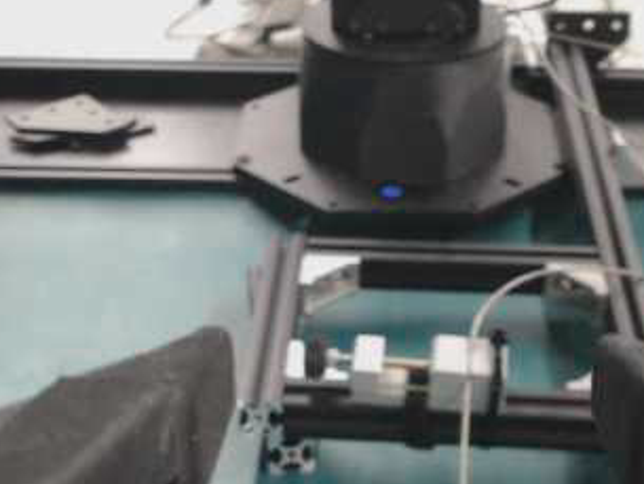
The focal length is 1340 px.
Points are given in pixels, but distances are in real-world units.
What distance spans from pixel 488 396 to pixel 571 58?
0.408 m

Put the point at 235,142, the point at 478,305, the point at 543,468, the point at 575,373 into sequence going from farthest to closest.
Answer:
the point at 235,142 > the point at 478,305 > the point at 575,373 > the point at 543,468

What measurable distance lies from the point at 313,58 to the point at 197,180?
0.107 metres

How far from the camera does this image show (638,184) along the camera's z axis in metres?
0.801

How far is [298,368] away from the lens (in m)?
0.579

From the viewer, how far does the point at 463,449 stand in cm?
55.2

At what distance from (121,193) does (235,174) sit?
0.227ft

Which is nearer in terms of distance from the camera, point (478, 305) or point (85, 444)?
point (85, 444)

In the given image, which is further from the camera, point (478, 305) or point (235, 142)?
point (235, 142)

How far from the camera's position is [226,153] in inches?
33.86

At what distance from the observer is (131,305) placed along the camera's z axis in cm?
70.6

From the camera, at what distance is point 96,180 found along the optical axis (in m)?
0.822

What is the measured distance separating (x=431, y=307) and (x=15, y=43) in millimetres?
476

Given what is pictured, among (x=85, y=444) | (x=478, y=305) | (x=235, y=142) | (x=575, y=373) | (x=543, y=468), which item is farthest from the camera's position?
(x=235, y=142)

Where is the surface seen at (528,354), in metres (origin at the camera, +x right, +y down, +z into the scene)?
(0.102, 0.055, 0.659)

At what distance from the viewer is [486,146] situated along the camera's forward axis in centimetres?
78.7

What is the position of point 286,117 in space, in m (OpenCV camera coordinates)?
(-0.022, -0.078, 0.853)

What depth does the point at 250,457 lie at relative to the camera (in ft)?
1.948

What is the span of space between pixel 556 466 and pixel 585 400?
0.124ft

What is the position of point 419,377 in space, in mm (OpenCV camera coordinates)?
(41, 57, 562)

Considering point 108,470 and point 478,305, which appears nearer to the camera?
point 108,470

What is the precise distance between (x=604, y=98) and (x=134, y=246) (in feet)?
1.156

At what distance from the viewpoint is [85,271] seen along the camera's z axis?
735mm
